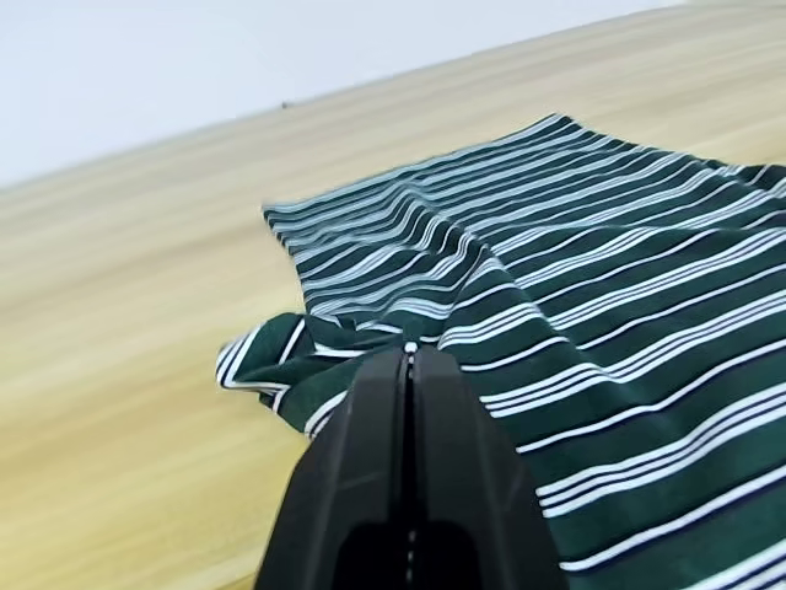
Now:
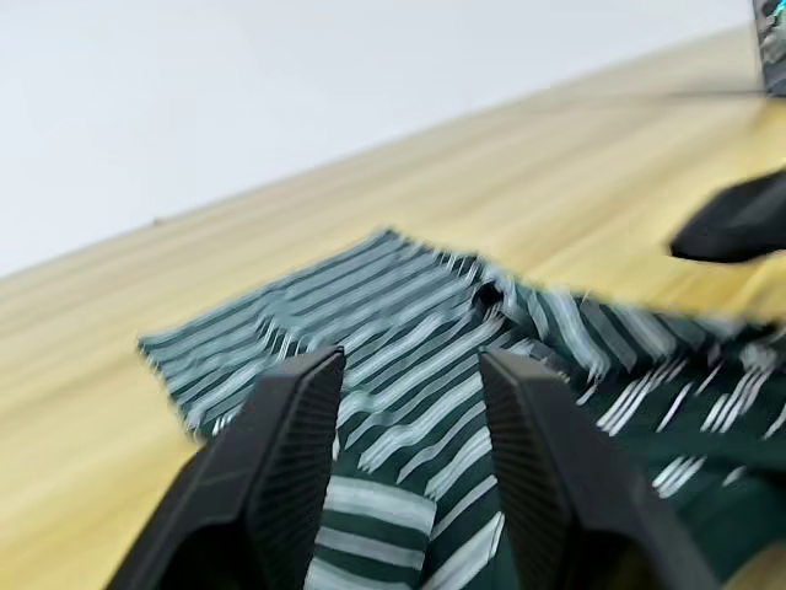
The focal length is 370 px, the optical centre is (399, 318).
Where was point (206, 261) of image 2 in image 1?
[335, 141]
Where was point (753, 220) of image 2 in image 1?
out of view
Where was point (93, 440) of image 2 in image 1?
[216, 298]
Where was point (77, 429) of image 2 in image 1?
[201, 285]
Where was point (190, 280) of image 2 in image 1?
[318, 159]
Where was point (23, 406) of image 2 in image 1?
[152, 255]
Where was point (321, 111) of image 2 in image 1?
out of view
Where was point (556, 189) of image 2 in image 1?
out of view
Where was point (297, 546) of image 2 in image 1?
on the gripper
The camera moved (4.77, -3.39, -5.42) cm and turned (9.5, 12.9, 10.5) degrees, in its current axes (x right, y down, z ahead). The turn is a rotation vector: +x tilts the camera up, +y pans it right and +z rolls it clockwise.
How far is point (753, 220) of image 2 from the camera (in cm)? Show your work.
Same point in image 1: out of view, so can't triangulate
Estimated depth ≈ 13.9 cm
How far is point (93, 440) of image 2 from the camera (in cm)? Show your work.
Same point in image 1: (216, 298)
Lens distortion: small
With the camera's turn undone = (216, 298) rotated by (-9.5, -12.9, -10.5) degrees = (99, 409)
Shift in y = 409 - 440 = -31 px
Pixels from centre = 409 - 318 = 91 px
Depth = (focal length · move down - pixels from centre · move ahead) / shift = (370 · (-3.39) - 91 · (-5.42)) / (-31) = (-1254.3 - (-493.22)) / (-31) = -761.08 / (-31) = 24.6 cm
